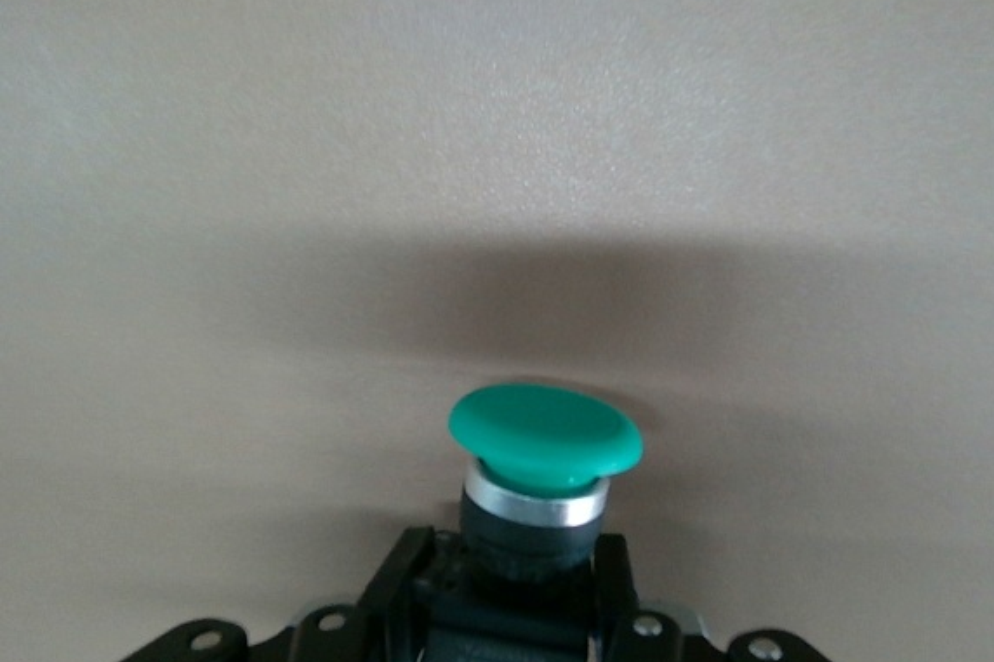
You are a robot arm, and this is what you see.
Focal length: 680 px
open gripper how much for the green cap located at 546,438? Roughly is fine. 4 cm
